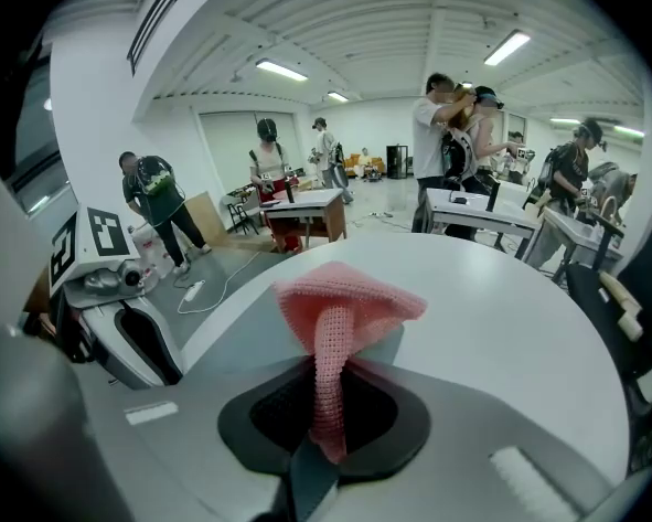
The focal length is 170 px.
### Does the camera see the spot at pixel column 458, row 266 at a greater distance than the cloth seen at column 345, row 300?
Yep

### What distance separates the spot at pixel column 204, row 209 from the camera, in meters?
2.717

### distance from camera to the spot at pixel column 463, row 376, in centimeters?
8.3

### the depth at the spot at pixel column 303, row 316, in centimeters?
10.1

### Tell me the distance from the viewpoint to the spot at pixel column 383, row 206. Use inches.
119.6

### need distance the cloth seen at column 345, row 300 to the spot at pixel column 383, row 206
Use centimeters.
332.0

